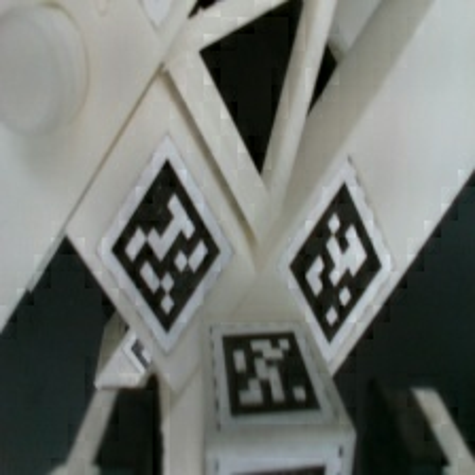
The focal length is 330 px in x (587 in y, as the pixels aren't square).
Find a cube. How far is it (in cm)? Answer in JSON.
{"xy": [272, 403], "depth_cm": 7.9}
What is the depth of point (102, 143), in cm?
8.5
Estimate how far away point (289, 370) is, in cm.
8.7
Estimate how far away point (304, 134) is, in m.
0.12
